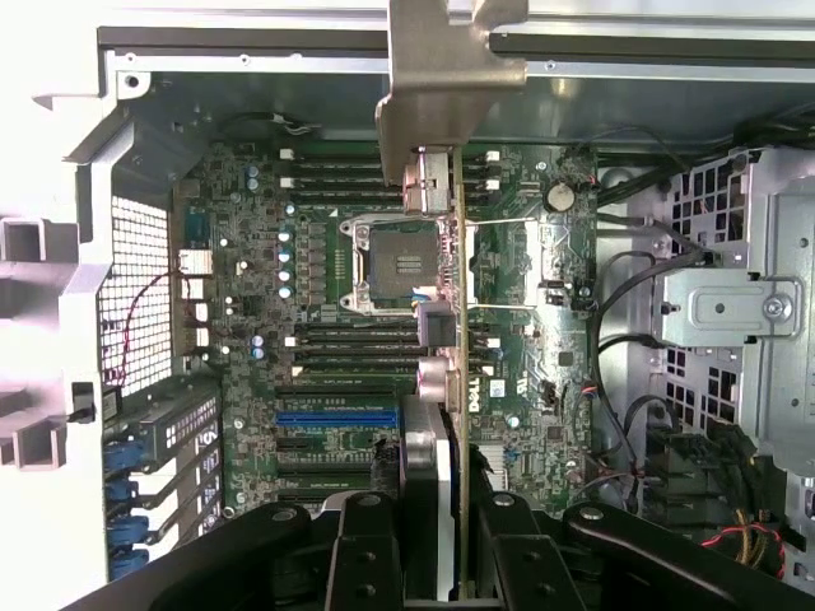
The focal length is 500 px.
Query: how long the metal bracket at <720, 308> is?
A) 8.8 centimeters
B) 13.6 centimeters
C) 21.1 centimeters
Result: A) 8.8 centimeters
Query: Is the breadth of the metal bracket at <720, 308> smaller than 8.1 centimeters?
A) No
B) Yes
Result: B) Yes
